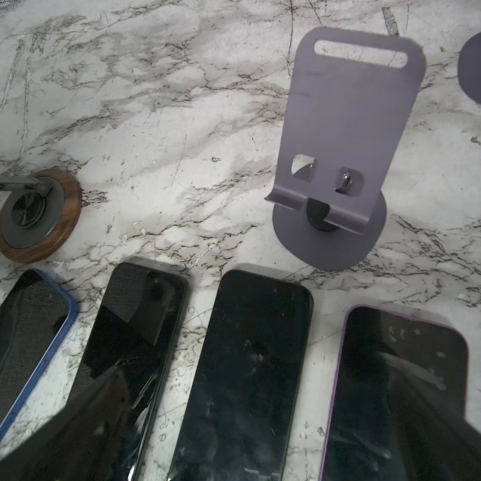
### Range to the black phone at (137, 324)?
The camera's distance to the black phone at (137, 324) comes out to 8.4 in.

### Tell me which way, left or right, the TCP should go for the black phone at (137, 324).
To line up with the black phone at (137, 324), the gripper must shift left.

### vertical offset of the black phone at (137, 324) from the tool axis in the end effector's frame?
The up/down offset of the black phone at (137, 324) from the tool axis, in the gripper's own frame, is 2.7 in down.

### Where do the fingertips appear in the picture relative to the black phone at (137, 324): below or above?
The fingertips appear below the black phone at (137, 324) in the picture.

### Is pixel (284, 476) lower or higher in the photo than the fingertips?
In the photo, pixel (284, 476) appears lower than the fingertips.

